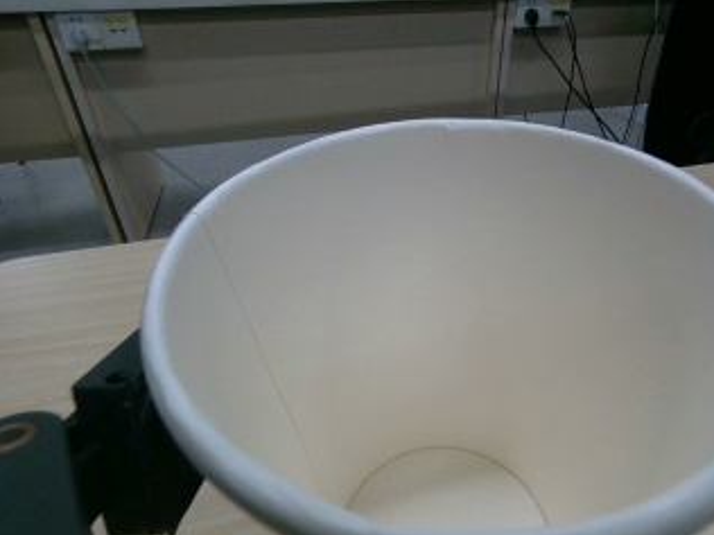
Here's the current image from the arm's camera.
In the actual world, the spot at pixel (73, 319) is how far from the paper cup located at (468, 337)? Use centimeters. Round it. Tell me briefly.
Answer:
23cm or so.
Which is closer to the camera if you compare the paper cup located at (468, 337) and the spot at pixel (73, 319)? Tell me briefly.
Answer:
Should be the paper cup located at (468, 337).
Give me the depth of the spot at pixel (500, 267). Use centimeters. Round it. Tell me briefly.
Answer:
14cm or so.
